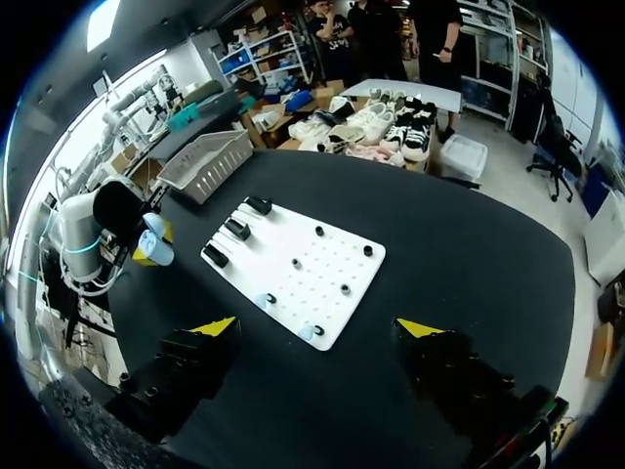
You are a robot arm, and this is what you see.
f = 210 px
**Question:** For this image, determine the depth of the spot at <207, 196>. (Unit: inches)
**Answer:** Around 19 in

**Question:** Distance of the spot at <319, 306> relative to the spot at <207, 196>? (Unit: inches)
**Answer:** Around 17 in

**Question:** Compute the norm of the vector from the spot at <430, 261> to the spot at <395, 240>. (Unit: inches)
**Answer:** Around 2 in

**Question:** Tell me the distance from the viewpoint to the spot at <395, 240>. (Unit: inches)
**Answer:** Around 11 in

**Question:** The spot at <260, 77> or the spot at <430, 261>, farther from camera?
**Answer:** The spot at <260, 77>

**Question:** How much distance separates the camera from the spot at <355, 415>? (Unit: inches)
**Answer:** Around 7 in

**Question:** Tell me the distance between the camera and the spot at <448, 276>. (Unit: inches)
**Answer:** Around 9 in

